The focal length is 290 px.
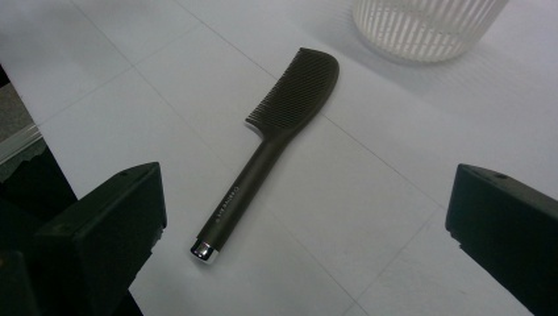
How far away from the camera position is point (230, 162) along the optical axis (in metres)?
0.238

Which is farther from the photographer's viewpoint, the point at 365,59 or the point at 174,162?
the point at 365,59

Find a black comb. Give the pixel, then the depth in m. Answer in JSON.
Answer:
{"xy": [273, 140], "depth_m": 0.229}

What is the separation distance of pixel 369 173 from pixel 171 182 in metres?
0.159

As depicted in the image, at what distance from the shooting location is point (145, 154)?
0.249 meters

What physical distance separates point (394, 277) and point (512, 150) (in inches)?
5.48

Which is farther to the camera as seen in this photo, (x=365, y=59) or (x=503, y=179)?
(x=365, y=59)

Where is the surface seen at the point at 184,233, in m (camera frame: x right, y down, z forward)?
(-0.070, 0.057, 0.214)

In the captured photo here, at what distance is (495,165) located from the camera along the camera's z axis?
0.217 m

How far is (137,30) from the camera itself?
32.9cm

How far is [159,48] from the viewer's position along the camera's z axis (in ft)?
1.023

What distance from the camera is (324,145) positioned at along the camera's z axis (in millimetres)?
238

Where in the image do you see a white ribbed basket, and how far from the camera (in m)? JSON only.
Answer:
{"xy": [427, 26], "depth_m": 0.232}

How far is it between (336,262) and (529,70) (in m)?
0.246

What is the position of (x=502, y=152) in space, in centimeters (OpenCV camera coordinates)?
(17.4, -0.4, 22.1)

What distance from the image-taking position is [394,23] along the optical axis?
0.801ft

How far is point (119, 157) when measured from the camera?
251 mm

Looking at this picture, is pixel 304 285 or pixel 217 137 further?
pixel 217 137

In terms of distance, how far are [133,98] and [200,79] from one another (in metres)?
0.068
